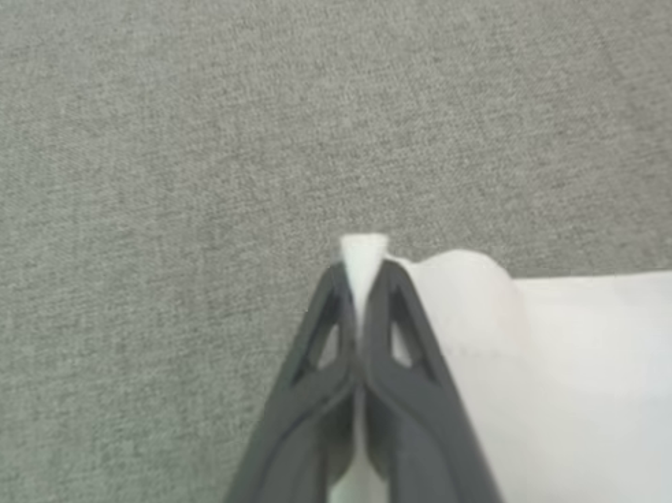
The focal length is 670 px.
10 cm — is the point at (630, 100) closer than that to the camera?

nope

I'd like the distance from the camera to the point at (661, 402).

about 12.8 cm

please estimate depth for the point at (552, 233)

about 13.6 cm

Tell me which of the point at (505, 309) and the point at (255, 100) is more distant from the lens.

the point at (255, 100)

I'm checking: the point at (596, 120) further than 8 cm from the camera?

yep

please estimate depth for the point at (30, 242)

about 14.0 cm

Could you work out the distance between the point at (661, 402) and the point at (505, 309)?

about 3.5 cm

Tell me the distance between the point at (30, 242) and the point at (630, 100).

about 13.7 cm

